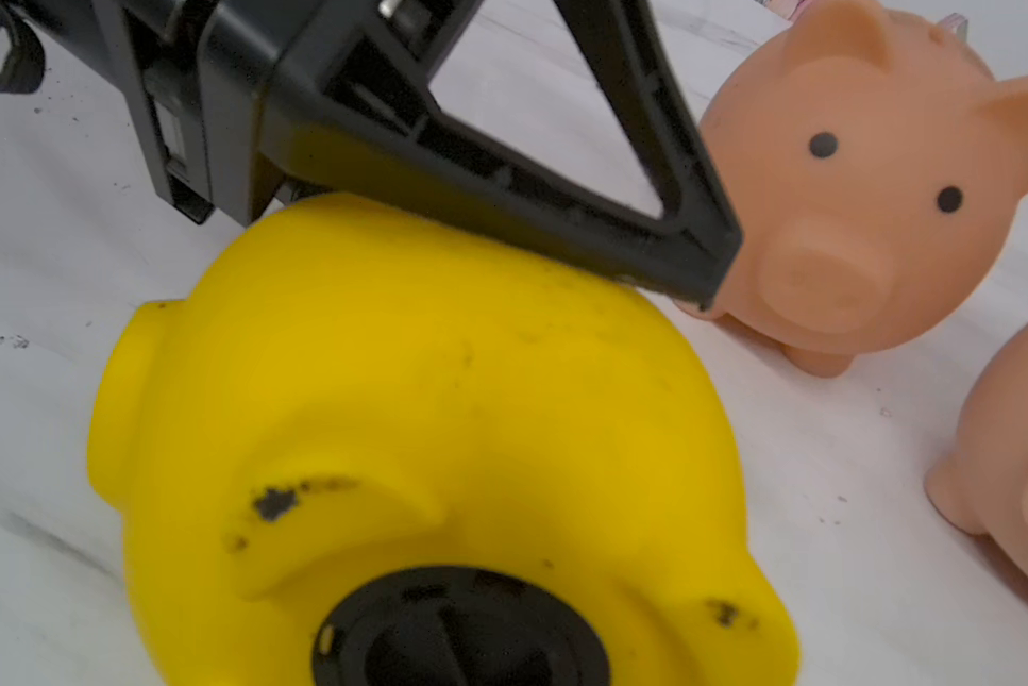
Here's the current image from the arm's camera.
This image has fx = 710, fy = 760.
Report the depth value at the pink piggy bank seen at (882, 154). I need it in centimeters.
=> Roughly 20.2 centimeters from the viewpoint.
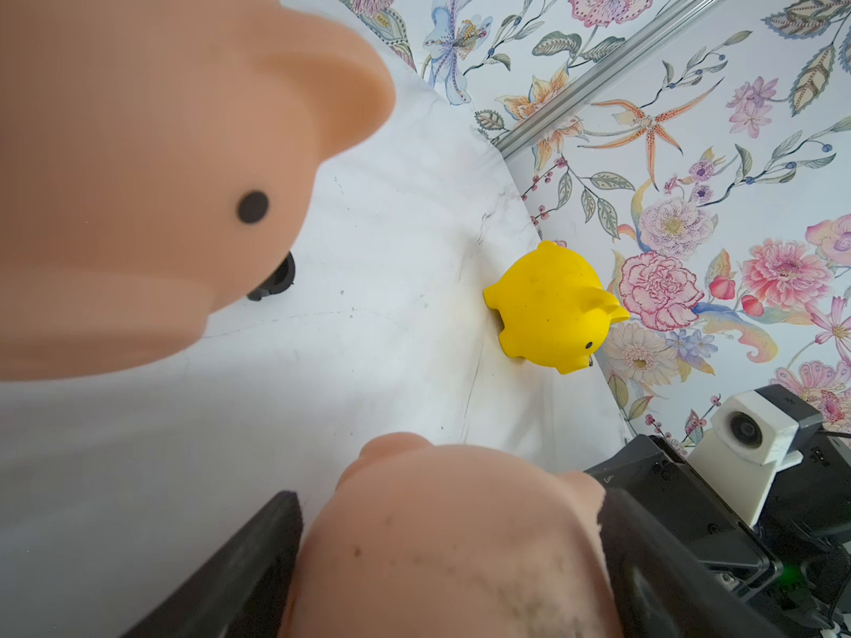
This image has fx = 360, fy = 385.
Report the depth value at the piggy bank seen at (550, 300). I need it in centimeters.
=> Roughly 31.7 centimeters from the viewpoint.
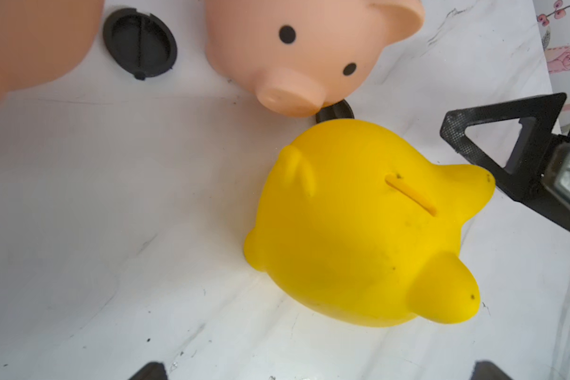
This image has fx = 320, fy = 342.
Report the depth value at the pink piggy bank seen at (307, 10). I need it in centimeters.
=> Roughly 13.7 centimeters from the viewpoint.
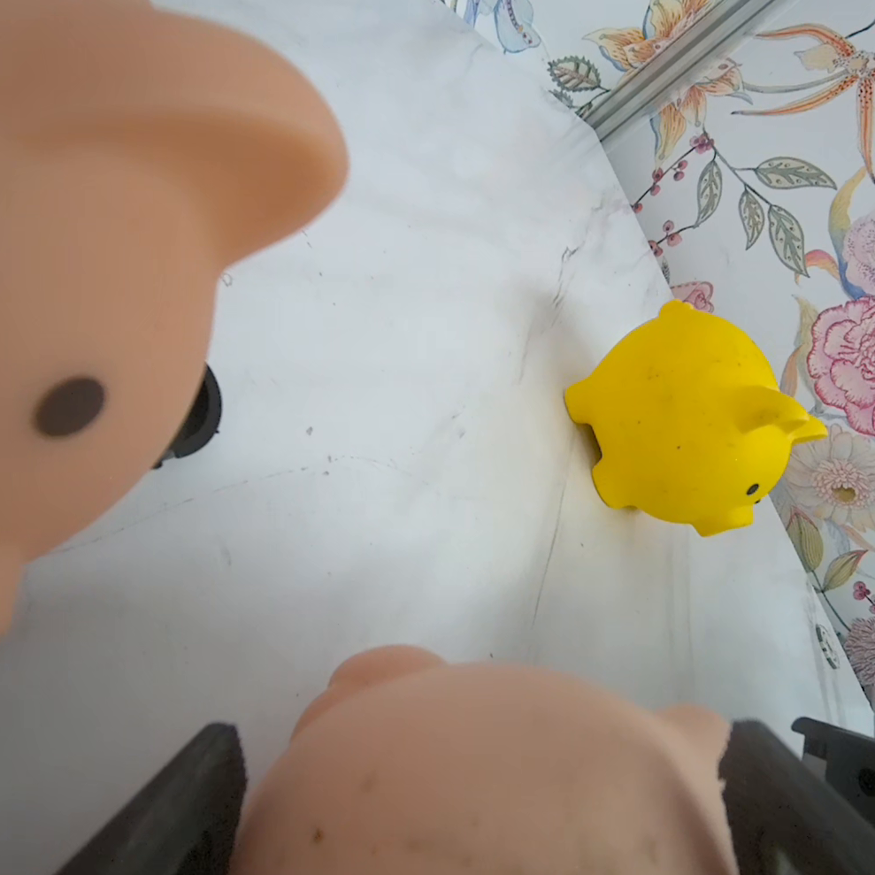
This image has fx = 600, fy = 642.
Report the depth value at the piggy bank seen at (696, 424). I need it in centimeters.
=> Roughly 29.5 centimeters from the viewpoint.
